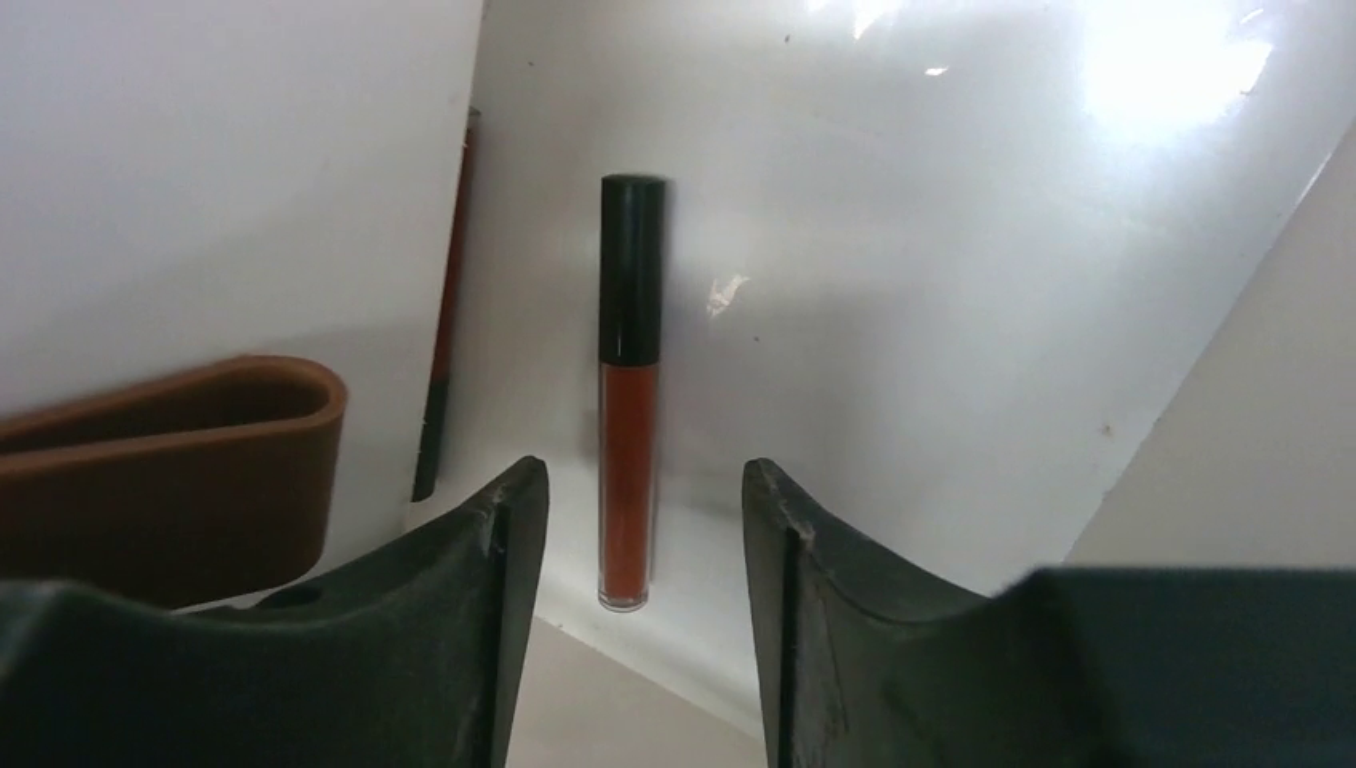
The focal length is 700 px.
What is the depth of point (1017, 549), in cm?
15.3
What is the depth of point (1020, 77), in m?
0.123
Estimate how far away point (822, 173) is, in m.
0.142
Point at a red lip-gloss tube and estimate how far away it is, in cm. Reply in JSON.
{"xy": [634, 192], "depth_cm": 14.4}
